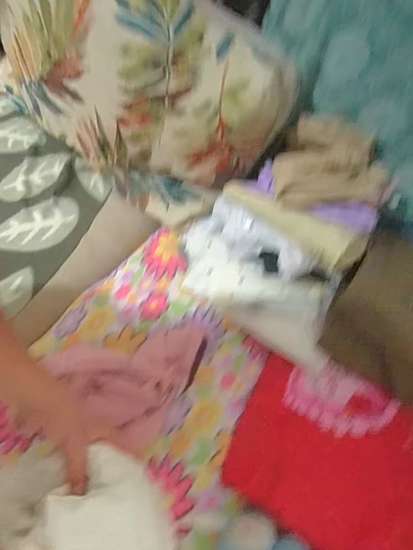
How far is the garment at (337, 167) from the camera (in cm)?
51.3
